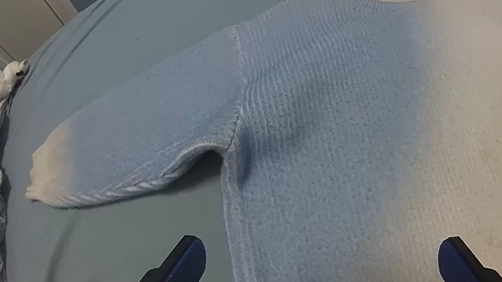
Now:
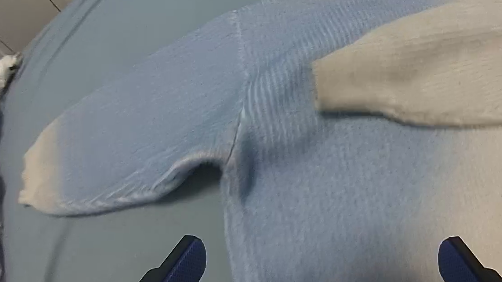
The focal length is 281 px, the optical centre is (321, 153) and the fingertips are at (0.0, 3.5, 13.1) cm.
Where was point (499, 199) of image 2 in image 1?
[472, 188]
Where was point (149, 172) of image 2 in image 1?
[157, 164]
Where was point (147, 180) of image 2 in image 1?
[154, 170]
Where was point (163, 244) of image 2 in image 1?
[167, 228]
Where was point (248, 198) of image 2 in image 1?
[245, 185]
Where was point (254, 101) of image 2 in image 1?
[251, 102]
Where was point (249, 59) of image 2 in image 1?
[247, 67]
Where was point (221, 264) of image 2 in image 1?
[220, 245]
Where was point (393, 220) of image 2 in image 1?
[373, 203]
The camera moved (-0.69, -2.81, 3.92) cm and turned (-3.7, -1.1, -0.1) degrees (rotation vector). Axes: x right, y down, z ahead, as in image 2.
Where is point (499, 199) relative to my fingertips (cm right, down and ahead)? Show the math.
In image 1: (472, 188)
Lens distortion: too large to triangulate
Depth: about 24.6 cm
Right of the camera: about 18.5 cm
Down from the camera: about 4.8 cm
Offset = (right, down, depth) - fingertips = (18.5, 4.8, 24.6) - (0.0, 3.5, 13.1) = (18.5, 1.3, 11.5) cm
Between the fingers? no
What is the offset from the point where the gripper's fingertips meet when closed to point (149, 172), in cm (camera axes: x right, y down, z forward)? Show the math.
In image 1: (157, 164)
Lens distortion: too large to triangulate
Depth: about 27.0 cm
Right of the camera: about -19.1 cm
Down from the camera: about 2.1 cm
Offset = (right, down, depth) - fingertips = (-19.1, 2.1, 27.0) - (0.0, 3.5, 13.1) = (-19.1, -1.4, 13.9) cm
Between the fingers? no
